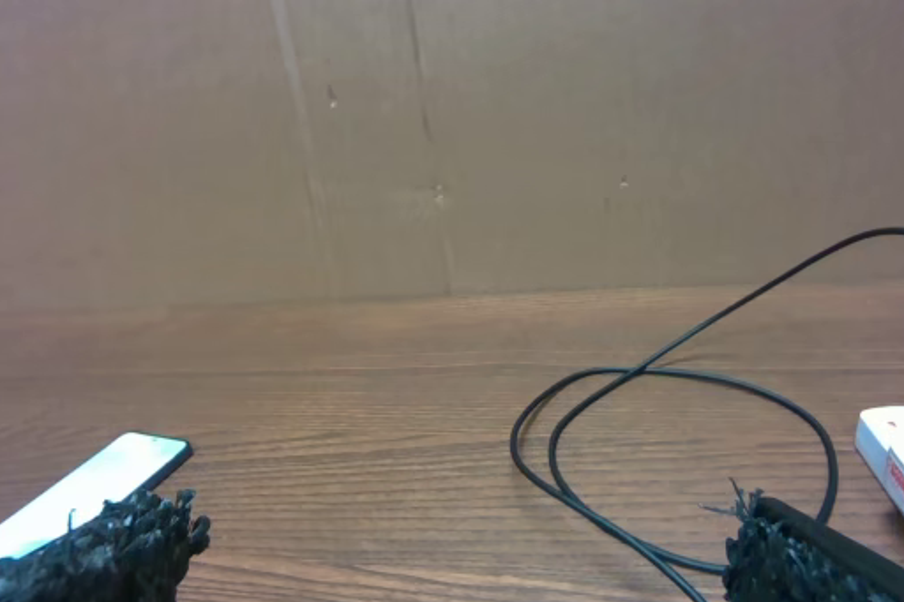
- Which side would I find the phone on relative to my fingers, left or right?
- Left.
